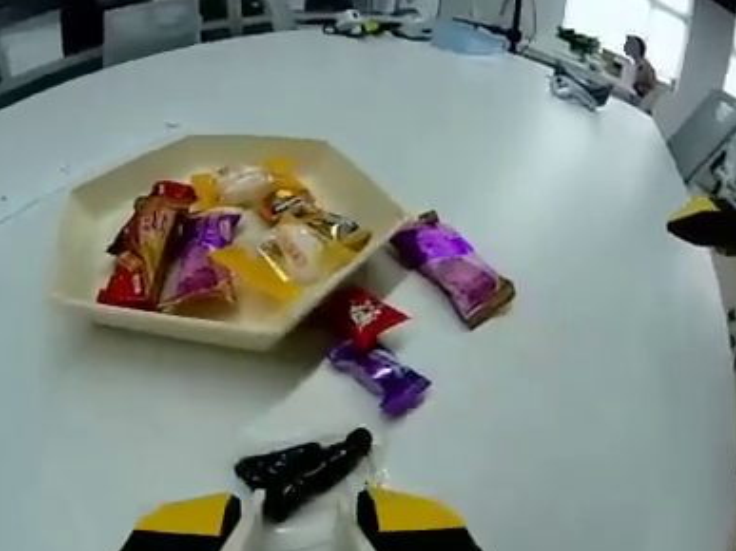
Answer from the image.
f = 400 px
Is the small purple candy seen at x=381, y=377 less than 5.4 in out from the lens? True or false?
False.

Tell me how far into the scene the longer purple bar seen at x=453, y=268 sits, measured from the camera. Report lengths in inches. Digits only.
9

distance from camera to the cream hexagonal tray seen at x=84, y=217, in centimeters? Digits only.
22

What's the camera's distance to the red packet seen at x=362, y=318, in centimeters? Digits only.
19

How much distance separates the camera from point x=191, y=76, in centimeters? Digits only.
59

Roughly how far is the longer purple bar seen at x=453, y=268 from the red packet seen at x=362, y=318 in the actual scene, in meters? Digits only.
0.07

